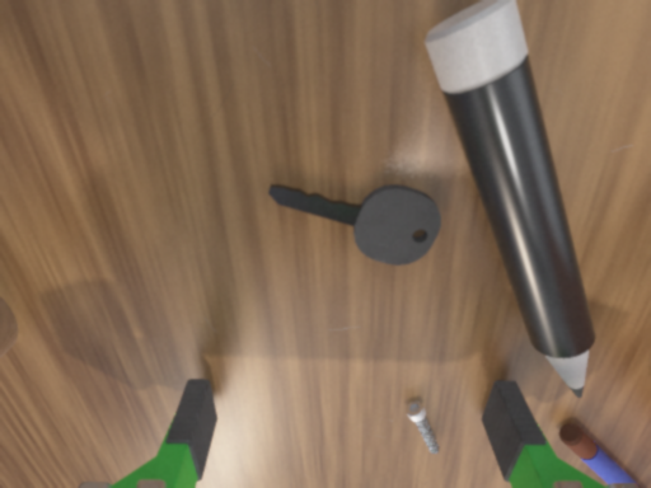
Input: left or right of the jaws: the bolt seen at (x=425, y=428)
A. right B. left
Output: A
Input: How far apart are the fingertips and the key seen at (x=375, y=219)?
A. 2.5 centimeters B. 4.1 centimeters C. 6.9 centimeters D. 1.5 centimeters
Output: C
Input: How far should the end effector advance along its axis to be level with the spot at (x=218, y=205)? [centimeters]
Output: 0.6 centimeters.
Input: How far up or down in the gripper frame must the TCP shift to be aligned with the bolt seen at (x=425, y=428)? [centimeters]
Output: 1.2 centimeters down.
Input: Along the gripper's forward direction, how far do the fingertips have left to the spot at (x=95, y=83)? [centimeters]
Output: 0.7 centimeters.
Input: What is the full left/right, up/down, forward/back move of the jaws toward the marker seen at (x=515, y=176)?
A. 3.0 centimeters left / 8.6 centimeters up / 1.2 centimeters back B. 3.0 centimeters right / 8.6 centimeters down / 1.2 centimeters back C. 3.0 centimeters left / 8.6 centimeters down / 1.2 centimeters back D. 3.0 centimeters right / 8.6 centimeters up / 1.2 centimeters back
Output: D
